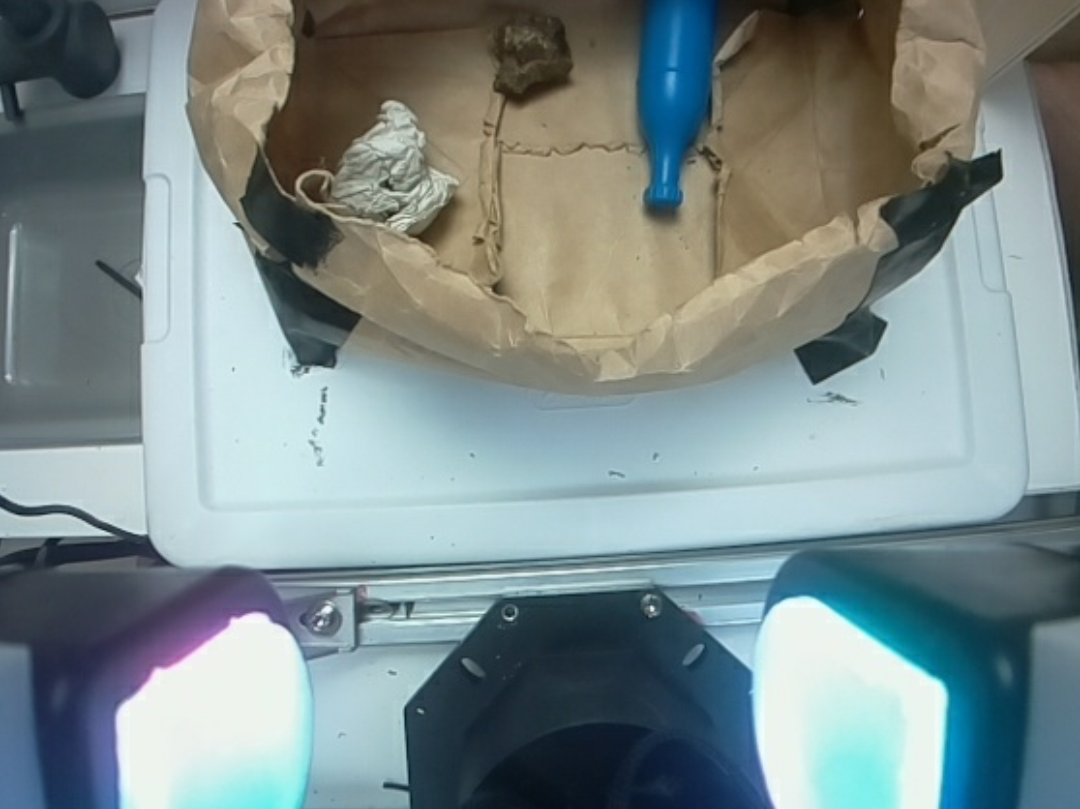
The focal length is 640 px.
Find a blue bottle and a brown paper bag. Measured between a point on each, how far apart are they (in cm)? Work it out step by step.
Blue bottle: at (680, 2), depth ≈ 27.6 cm
Brown paper bag: at (542, 283), depth ≈ 29.7 cm
Gap across the image ≈ 13.8 cm
Depth gap = 29.7 - 27.6 = 2.1 cm
Straight-line distance = sqrt(gap across the image^2 + depth gap^2) = sqrt(13.8^2 + 2.1^2) = 14.0 cm
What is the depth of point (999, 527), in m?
0.287
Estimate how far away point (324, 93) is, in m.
0.306
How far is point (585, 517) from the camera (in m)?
0.288
